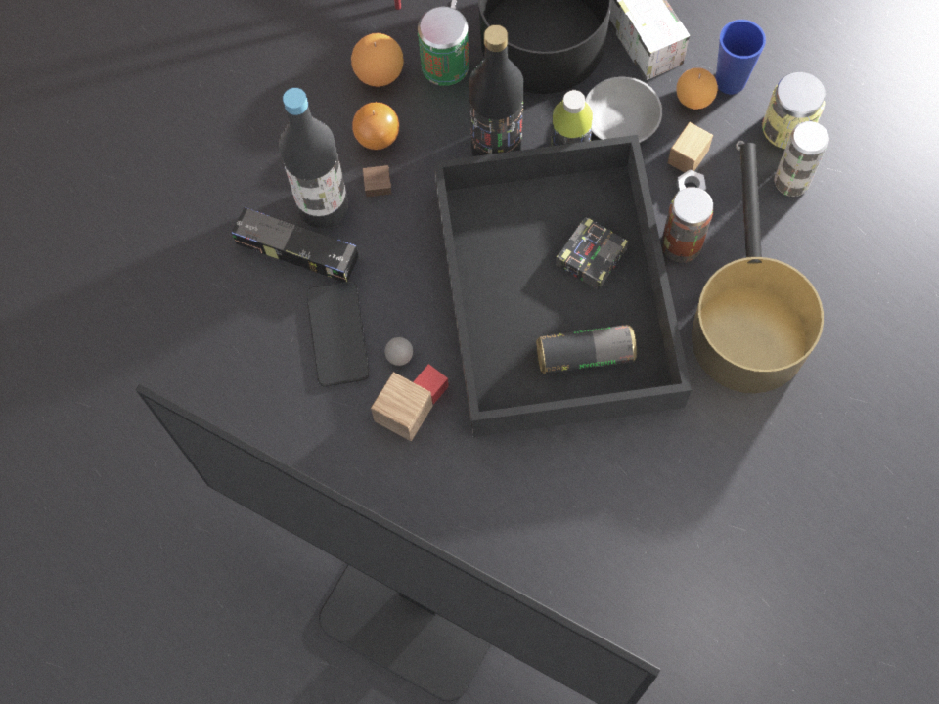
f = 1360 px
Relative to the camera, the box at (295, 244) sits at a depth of 1.97 metres.
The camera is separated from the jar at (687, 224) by 1.88 metres.
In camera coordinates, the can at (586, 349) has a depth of 1.89 metres.
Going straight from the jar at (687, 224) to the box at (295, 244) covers 0.56 metres.
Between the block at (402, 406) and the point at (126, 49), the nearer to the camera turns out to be the block at (402, 406).
